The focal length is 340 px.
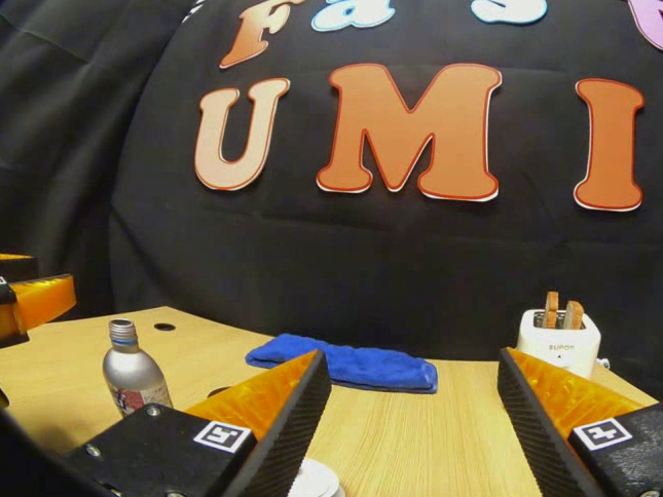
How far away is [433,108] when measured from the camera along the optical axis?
56.8 cm

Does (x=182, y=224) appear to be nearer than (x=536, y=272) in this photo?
No

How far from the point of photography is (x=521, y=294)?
0.546 m

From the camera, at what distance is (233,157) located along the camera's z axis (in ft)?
2.489

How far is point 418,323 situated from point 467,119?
1.557 ft

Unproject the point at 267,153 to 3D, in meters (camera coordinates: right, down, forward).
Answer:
(-0.152, -0.236, 0.710)

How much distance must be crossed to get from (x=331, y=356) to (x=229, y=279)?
322mm

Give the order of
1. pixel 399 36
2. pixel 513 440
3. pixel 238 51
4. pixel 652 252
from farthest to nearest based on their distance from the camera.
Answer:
pixel 238 51
pixel 399 36
pixel 652 252
pixel 513 440

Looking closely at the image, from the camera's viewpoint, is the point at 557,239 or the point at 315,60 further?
the point at 315,60

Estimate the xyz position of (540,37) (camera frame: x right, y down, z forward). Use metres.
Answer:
(0.415, -0.507, 0.452)

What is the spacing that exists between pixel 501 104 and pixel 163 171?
881mm

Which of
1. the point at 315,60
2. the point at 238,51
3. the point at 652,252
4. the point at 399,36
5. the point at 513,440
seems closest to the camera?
the point at 513,440

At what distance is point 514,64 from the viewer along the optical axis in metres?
0.487

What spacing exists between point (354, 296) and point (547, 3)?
0.900 metres

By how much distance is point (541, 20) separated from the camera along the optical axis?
44.4cm

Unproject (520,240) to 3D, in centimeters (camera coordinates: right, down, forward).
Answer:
(34.3, -1.0, 53.1)

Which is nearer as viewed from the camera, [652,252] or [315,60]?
[652,252]

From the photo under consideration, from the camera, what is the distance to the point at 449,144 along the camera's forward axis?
0.562m

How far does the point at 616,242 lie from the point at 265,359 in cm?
71.4

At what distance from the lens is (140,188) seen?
0.873 metres

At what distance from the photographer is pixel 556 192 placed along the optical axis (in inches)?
19.04

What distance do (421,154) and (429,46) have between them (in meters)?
0.292

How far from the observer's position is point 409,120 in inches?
23.27
